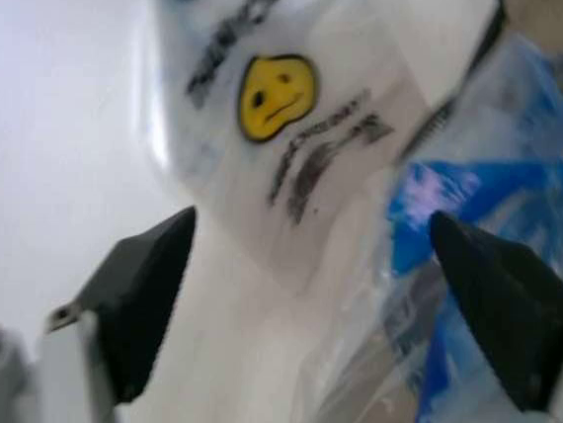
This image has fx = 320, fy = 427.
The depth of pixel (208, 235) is 430 mm.
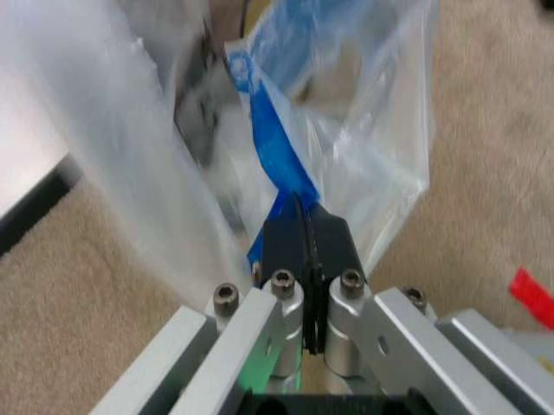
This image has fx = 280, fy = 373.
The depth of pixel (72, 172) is 524 mm.
